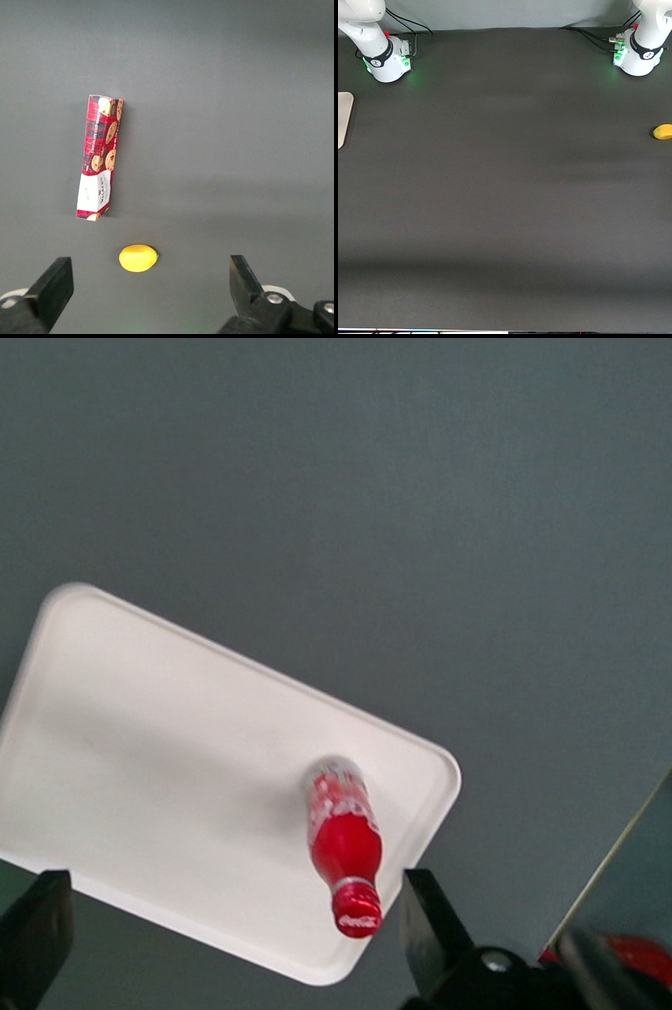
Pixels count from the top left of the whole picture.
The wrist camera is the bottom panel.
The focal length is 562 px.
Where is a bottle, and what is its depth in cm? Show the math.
Position in the image: (344, 839)
Opposite edges: (309, 849), (382, 846)
Span in the image = √((382 − 309)² + (849 − 846)²) = 73 px
Physical span ≈ 4.9 cm
Depth = focal length × physical span / span in the image = 562 × 4.9 / 73 = 37.7 cm
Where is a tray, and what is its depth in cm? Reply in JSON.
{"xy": [159, 772], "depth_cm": 49.1}
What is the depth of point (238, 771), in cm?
49.1
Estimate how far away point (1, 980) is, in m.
0.105
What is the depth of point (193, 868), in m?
0.513
